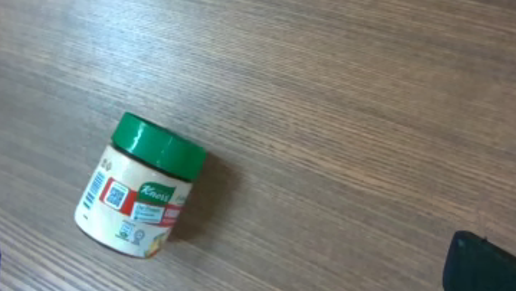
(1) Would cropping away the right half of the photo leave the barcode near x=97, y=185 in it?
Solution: yes
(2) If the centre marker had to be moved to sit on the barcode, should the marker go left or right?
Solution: left
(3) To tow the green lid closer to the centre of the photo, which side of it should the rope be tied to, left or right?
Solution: right
